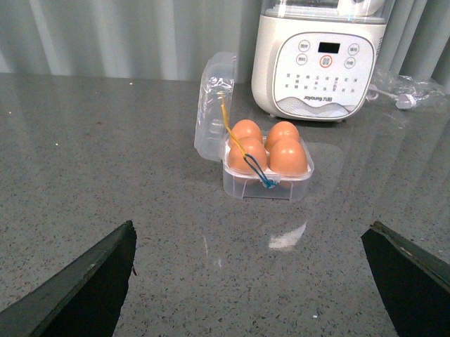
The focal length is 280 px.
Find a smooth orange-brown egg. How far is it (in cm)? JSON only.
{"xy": [283, 129], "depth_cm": 33.4}
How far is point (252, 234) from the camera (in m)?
0.266
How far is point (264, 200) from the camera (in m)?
0.312
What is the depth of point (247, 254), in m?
0.246
